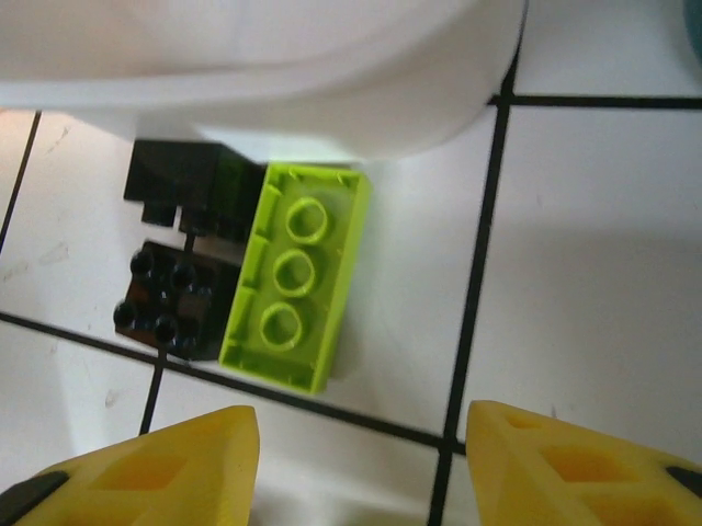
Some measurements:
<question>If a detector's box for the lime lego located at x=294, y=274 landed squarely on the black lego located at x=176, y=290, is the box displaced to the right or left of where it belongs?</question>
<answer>Left</answer>
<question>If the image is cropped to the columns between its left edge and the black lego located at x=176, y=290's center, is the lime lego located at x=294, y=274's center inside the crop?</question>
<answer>No</answer>
